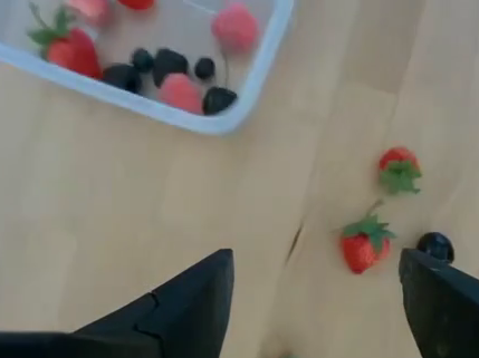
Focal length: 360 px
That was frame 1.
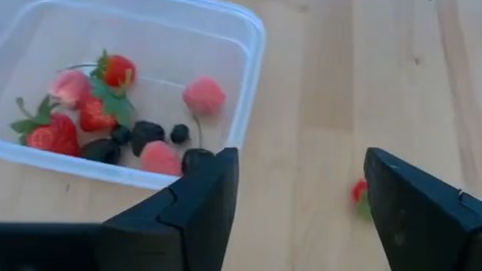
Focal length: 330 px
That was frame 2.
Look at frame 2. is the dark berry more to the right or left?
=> left
